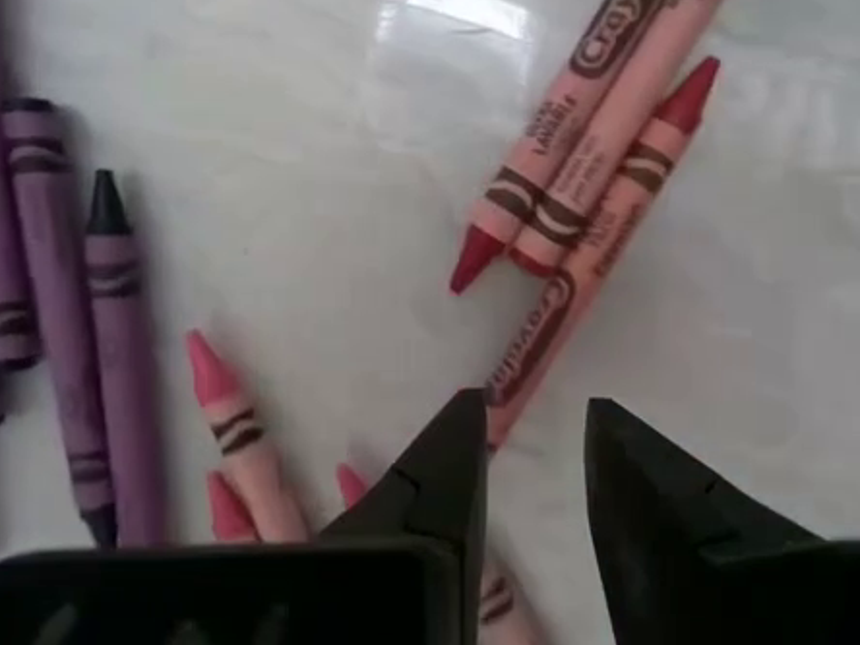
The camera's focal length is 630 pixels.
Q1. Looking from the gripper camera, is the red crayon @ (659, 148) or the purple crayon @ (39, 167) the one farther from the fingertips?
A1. The purple crayon.

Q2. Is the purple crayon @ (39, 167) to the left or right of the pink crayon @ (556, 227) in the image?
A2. Left.

